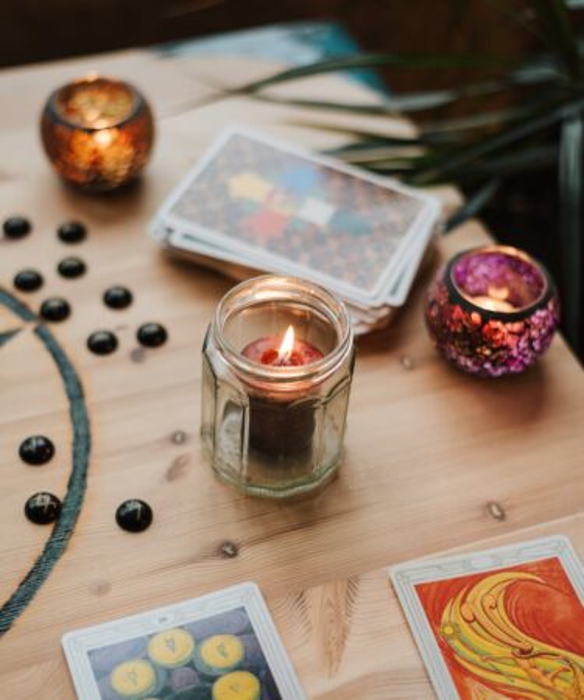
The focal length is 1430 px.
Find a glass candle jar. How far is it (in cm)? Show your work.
Position in the image: (276, 386)
Edge pixels: (270, 497), (282, 277)
Size in the image = √((282 − 270)² + (497 − 277)²) = 220 px
Actual size ≈ 9.8 cm
Distance from the camera = focal length × actual size / size in the image = 1430 × 9.8 / 220 = 63.7 cm
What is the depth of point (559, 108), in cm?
84.4
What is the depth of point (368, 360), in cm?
70.3
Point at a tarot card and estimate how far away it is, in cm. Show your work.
Position in the image: (299, 215)
Edge pixels: (181, 187), (411, 243)
Size in the image = √((411 − 181)² + (243 − 187)²) = 237 px
Actual size ≈ 12.2 cm
Distance from the camera = focal length × actual size / size in the image = 1430 × 12.2 / 237 = 73.6 cm
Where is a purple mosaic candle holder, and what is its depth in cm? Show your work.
Position in the image: (492, 311)
Edge pixels: (427, 324), (558, 299)
Size in the image = √((558 − 427)² + (324 − 299)²) = 133 px
Actual size ≈ 6.3 cm
Distance from the camera = focal length × actual size / size in the image = 1430 × 6.3 / 133 = 67.7 cm
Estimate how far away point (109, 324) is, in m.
0.709
